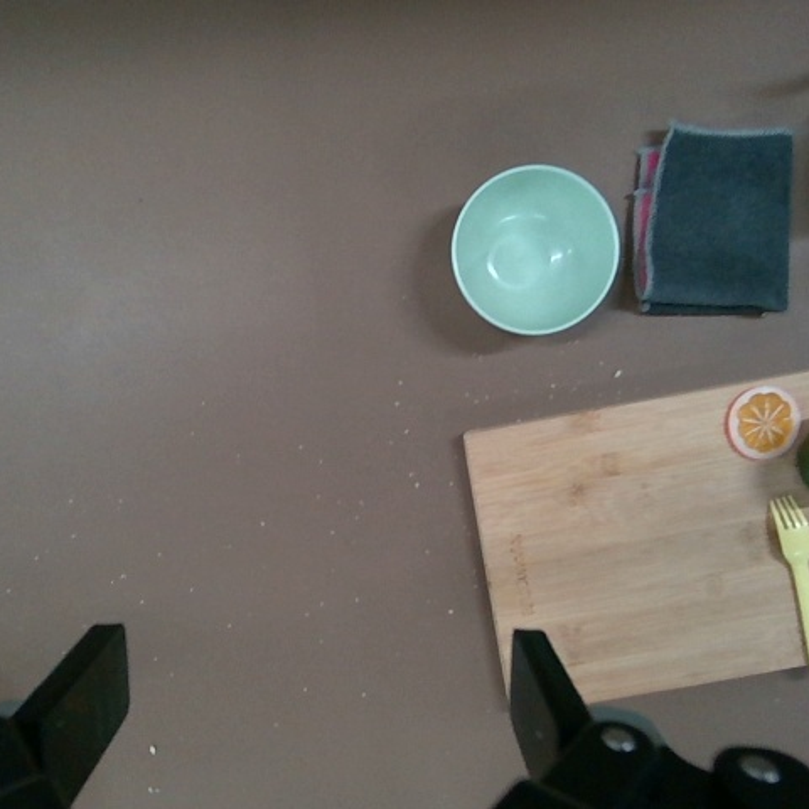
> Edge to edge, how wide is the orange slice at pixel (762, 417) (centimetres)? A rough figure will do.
6 centimetres
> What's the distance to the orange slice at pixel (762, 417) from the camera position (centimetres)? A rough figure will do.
51 centimetres
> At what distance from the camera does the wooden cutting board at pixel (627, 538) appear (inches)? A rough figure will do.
20 inches
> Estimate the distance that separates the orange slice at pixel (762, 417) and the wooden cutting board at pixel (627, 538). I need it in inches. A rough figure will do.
6 inches
